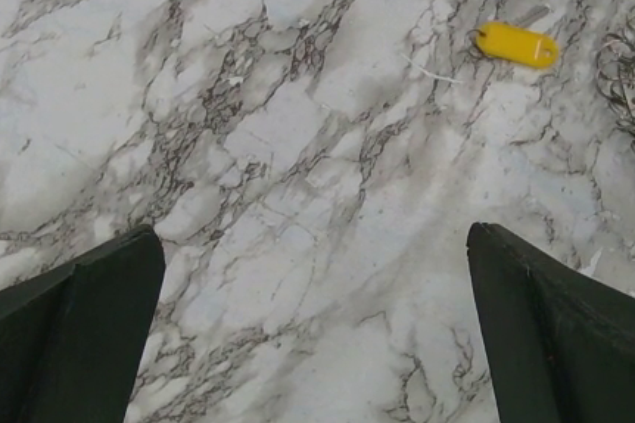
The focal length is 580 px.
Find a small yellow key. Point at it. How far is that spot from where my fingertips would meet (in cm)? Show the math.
Where the fingertips would meet: pixel (314, 237), depth ≈ 14.9 cm
Small yellow key: pixel (503, 40), depth ≈ 34.0 cm
Ahead = object depth - fingertip depth = 34.0 - 14.9 = 19.1 cm
Right of the fingertips ≈ 10.2 cm
Down from the fingertips ≈ -9.2 cm
Distance = √(ahead² + right² + down²) = √(19.1² + 10.2² + (-9.2)²) = 23.5 cm
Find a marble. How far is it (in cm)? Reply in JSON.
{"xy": [198, 18], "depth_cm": 35.9}
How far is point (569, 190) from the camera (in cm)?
31.5
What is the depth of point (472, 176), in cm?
31.9
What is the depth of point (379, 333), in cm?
29.3
